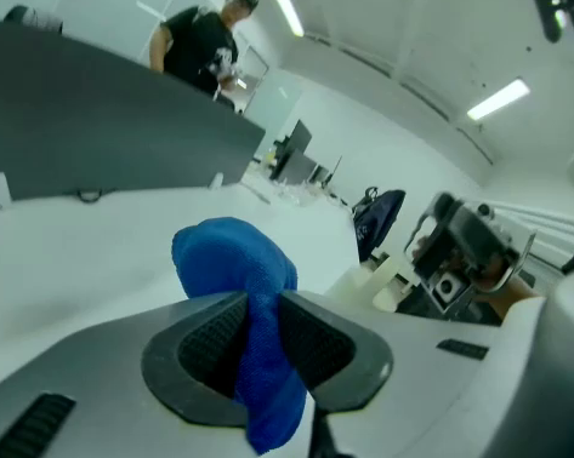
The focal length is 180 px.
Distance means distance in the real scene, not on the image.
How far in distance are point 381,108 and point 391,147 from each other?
2.541 feet

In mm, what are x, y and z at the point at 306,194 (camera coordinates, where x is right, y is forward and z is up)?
(151, 1385, 261)

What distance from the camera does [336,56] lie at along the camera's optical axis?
2771 mm

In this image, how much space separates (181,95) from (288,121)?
3.646m

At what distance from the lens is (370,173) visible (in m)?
3.295

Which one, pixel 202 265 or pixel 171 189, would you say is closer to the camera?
pixel 202 265

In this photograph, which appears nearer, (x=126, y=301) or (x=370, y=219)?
(x=126, y=301)

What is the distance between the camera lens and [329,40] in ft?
8.354

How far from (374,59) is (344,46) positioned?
65.1 centimetres

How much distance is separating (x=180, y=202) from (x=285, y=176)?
31.44 inches

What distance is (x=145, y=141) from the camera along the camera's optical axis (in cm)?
25.8

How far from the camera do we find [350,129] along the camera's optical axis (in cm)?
315.0

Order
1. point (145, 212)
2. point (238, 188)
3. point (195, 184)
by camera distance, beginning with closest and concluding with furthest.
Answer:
1. point (145, 212)
2. point (195, 184)
3. point (238, 188)

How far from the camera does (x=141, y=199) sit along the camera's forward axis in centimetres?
31.5

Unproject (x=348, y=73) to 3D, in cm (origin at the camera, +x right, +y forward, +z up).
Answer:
(134.6, 284.3, 301.3)

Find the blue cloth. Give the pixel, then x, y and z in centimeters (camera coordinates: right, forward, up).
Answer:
(228,258), at (-3.3, 10.3, -1.8)

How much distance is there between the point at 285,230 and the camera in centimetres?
63.4

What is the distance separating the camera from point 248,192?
2.350 feet
